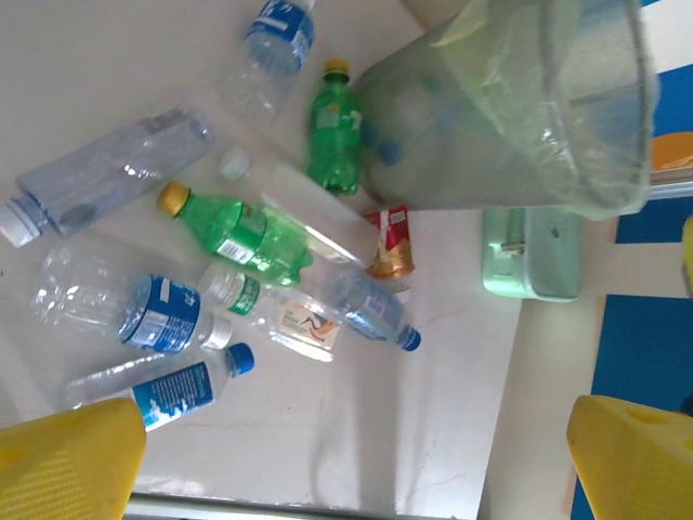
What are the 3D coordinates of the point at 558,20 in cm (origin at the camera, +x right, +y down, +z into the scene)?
(15.9, -18.1, 31.8)

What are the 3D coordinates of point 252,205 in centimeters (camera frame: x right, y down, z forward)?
(-9.6, -5.5, 43.2)

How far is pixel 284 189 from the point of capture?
441 mm

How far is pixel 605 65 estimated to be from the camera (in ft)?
1.673

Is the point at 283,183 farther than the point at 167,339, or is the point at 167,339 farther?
the point at 283,183

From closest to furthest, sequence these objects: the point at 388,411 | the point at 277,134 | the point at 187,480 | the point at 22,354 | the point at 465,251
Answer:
the point at 22,354 → the point at 187,480 → the point at 277,134 → the point at 388,411 → the point at 465,251

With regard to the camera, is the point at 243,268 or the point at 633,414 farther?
the point at 243,268

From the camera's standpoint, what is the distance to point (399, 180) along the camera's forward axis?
1.744 ft

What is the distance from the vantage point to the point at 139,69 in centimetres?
39.6

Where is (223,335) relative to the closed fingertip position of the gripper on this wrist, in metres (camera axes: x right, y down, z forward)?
(-0.118, 0.037, 0.307)

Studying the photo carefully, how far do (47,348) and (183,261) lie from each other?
13.3 centimetres

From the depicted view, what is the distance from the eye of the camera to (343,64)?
50.8cm

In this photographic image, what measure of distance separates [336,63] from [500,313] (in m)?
0.550

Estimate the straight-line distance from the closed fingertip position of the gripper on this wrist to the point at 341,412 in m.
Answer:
0.487

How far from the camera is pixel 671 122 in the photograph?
0.713 meters

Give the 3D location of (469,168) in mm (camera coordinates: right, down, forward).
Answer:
(130, -96, 451)

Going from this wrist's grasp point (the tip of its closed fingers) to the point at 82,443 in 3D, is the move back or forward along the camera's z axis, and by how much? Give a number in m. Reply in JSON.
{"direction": "back", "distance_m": 0.018}

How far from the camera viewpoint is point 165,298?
0.352 metres

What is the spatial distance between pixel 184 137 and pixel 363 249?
0.232 metres

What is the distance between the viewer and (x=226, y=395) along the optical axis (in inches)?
17.69

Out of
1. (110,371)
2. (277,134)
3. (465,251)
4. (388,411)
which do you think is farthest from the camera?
(465,251)

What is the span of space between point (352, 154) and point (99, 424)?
449 millimetres

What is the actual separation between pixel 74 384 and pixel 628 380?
835 mm

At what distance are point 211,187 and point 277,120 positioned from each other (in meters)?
0.118

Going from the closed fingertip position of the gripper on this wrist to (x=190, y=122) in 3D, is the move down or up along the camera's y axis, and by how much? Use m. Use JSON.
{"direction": "up", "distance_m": 0.157}

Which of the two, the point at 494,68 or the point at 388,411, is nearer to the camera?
the point at 494,68

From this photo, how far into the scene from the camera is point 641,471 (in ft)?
0.232
